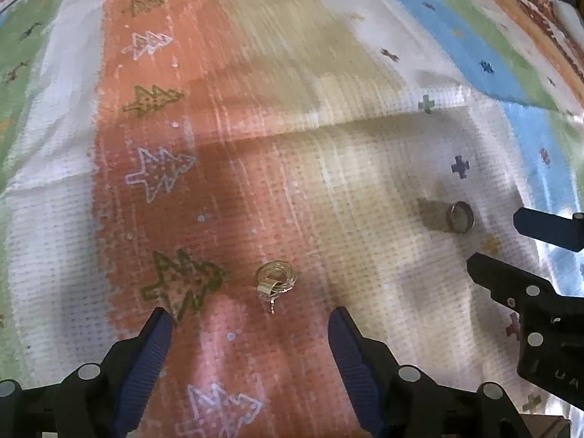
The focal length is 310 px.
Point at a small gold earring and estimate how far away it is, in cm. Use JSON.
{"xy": [274, 283], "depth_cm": 15.0}
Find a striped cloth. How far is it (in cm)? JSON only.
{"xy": [294, 107], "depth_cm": 18.2}
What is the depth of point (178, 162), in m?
0.169
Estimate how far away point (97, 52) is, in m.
0.203
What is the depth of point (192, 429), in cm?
12.3
